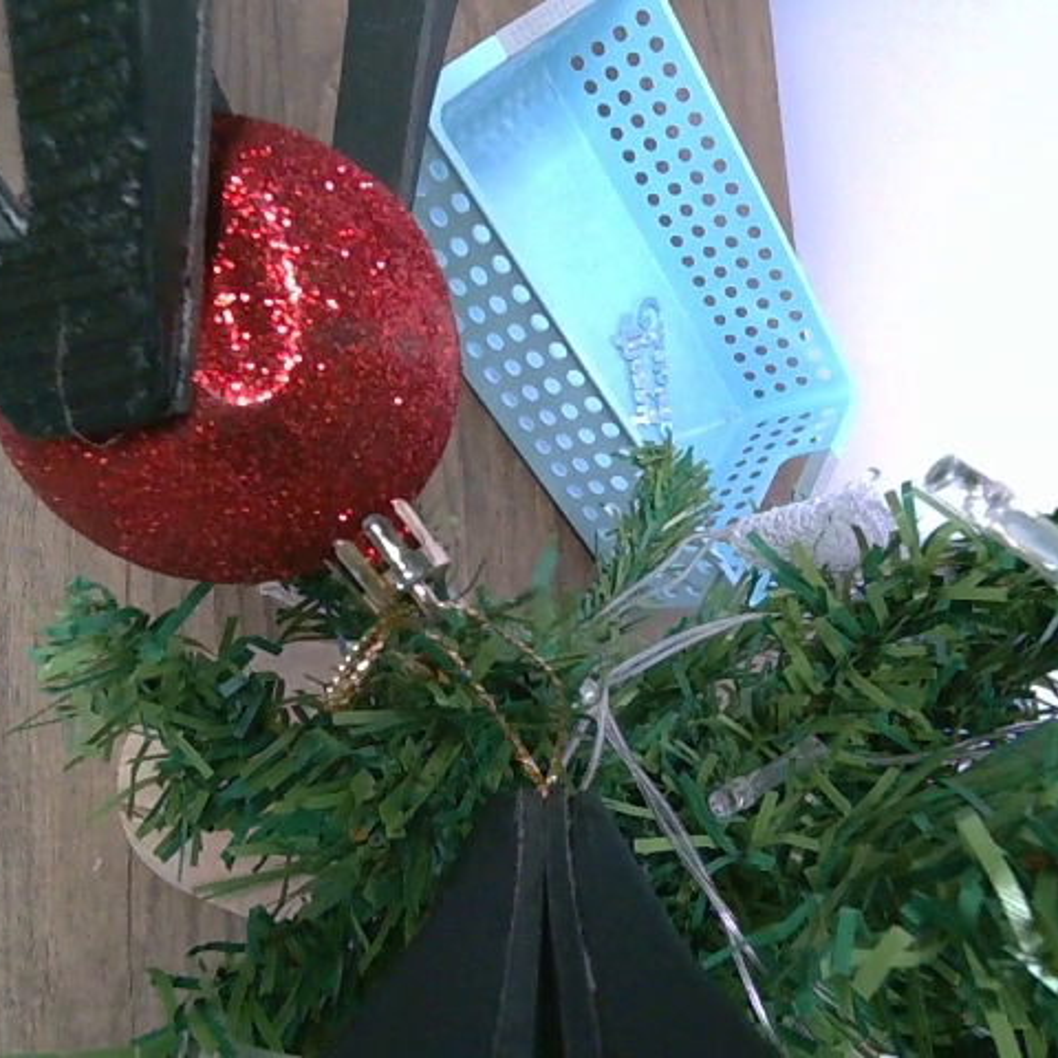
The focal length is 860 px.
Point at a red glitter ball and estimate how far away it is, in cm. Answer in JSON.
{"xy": [327, 373], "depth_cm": 7.7}
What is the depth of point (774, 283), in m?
0.53
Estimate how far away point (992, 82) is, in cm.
62.0
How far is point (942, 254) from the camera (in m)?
0.65
